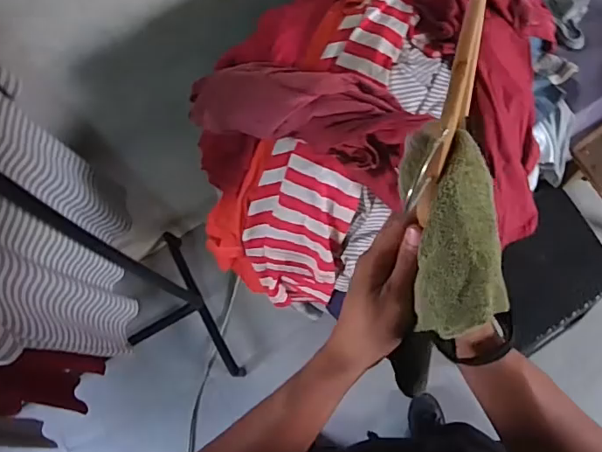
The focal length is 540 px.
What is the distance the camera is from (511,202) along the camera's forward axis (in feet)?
2.788

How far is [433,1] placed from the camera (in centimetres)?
73.0

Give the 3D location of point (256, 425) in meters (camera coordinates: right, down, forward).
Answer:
(-0.041, 0.166, 0.427)

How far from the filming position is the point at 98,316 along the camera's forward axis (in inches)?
39.05

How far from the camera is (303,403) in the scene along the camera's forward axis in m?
0.422

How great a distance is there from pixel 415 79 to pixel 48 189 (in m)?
0.672

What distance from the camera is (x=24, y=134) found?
2.762ft

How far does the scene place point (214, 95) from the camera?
747mm

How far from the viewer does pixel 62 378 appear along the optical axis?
97.8 cm

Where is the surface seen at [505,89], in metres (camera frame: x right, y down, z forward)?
(0.327, -0.215, 0.796)

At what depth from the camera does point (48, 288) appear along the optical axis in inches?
33.15

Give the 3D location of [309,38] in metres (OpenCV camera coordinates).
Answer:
(0.008, -0.282, 0.782)

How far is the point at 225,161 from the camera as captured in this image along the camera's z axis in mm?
821
